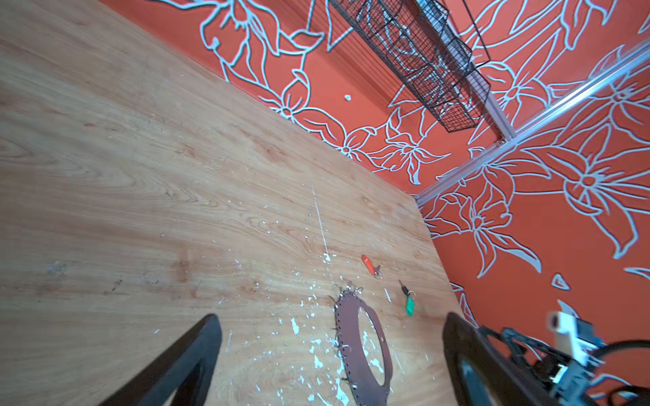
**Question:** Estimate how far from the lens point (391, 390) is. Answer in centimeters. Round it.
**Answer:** From the viewpoint of this photo, point (391, 390) is 38cm away.

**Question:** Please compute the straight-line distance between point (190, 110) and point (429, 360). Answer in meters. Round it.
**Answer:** The actual distance between point (190, 110) and point (429, 360) is close to 0.67m.

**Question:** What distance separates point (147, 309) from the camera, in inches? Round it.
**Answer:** The distance from the camera to point (147, 309) is 9in.

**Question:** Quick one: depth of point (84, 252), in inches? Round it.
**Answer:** Point (84, 252) is at a depth of 9in.

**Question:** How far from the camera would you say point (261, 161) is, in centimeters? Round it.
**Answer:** The depth of point (261, 161) is 47cm.

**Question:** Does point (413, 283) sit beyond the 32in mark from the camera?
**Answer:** Nope.

